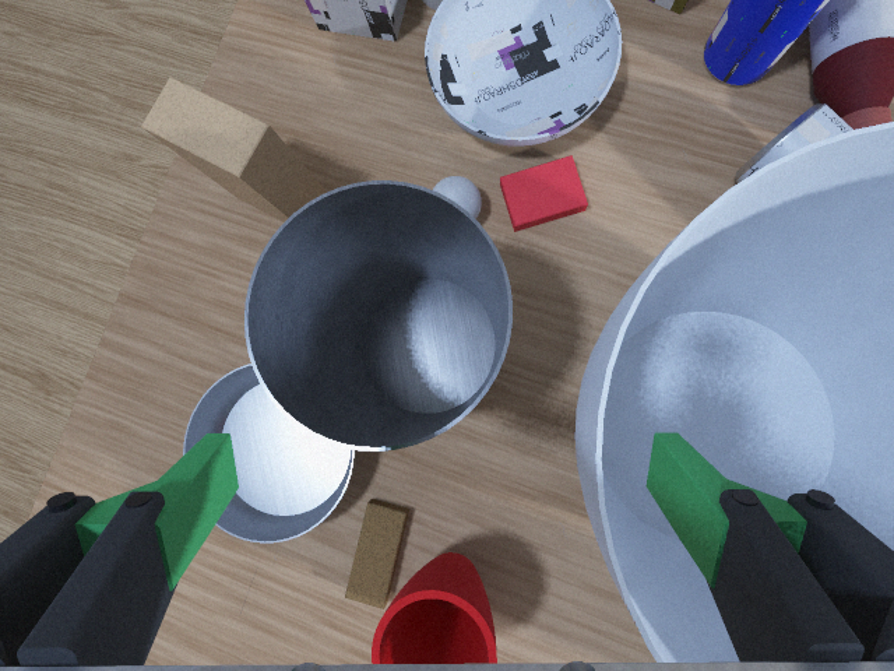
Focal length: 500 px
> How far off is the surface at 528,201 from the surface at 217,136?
0.218 m
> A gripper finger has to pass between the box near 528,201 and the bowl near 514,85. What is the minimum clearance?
0.015 m
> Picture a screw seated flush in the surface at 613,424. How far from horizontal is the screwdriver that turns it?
90°
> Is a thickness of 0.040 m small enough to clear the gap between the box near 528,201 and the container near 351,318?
yes
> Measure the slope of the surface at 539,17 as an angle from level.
30°
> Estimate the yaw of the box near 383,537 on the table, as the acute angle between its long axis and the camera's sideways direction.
77°
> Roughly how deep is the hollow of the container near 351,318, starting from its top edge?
0.166 m
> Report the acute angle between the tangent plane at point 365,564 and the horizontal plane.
0°
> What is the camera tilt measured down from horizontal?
81°
